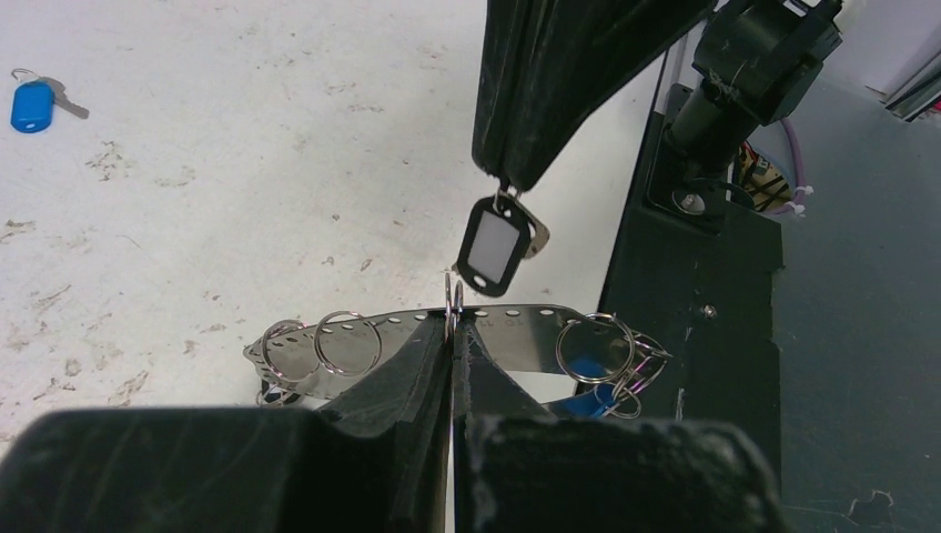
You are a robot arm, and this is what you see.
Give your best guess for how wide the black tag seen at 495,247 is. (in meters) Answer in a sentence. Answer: Measured across, the black tag seen at 495,247 comes to 0.020 meters.
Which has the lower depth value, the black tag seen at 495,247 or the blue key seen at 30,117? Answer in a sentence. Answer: Of the black tag seen at 495,247 and the blue key seen at 30,117, nearest the camera position is the black tag.
